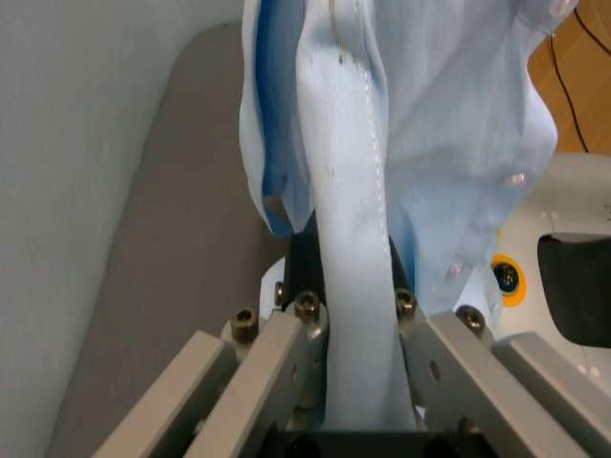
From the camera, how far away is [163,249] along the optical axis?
50.8 cm

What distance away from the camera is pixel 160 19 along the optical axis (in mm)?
639

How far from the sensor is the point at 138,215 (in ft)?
1.77

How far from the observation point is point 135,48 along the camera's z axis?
574mm

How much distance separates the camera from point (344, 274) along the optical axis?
0.10m

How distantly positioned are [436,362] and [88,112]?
566 mm

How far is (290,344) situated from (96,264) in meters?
0.53

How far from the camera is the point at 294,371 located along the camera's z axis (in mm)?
84

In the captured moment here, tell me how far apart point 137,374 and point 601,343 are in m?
0.73

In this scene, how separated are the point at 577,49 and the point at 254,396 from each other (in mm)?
1509

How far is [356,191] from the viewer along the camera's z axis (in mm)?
102

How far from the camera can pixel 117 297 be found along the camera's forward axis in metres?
0.48

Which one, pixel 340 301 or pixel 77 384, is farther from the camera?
pixel 77 384

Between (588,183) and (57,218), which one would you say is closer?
(57,218)

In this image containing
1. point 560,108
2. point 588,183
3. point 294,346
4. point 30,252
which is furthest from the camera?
point 560,108

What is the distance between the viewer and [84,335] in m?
0.47

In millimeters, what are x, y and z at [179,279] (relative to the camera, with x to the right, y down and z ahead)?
(-193, 60, 487)

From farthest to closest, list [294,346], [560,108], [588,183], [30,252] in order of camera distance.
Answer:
[560,108] → [588,183] → [30,252] → [294,346]

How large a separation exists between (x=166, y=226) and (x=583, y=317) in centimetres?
72.1

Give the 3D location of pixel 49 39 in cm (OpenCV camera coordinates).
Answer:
(-34.6, -19.3, 42.1)

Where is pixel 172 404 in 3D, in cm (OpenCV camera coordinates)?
(-2.8, 2.8, 6.6)

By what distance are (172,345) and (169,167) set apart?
0.25 m
